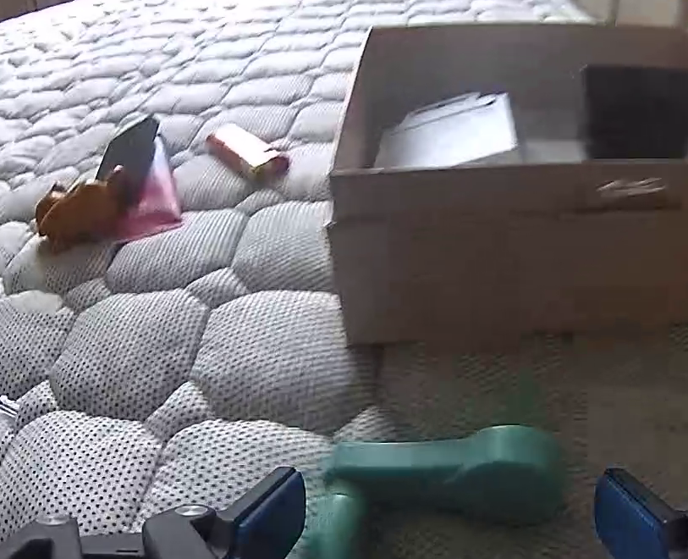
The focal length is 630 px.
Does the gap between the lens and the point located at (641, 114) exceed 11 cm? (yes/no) yes
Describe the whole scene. An open brown box holding a whitish item and a dark item sits on a pale quilted surface that looks like a mattress. To its left are a small brown object, something pink and dark, and a red and cream item. A green object lies in front of the box, between the dark blue-tipped fingers of a gripper.
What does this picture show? It shows a robot or hand-held gripper's view of a green object in front of an open cardboard box, with a few small items on a quilted, mattress-like surface.
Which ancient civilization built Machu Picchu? The Inca
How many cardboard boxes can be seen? There is one cardboard box.
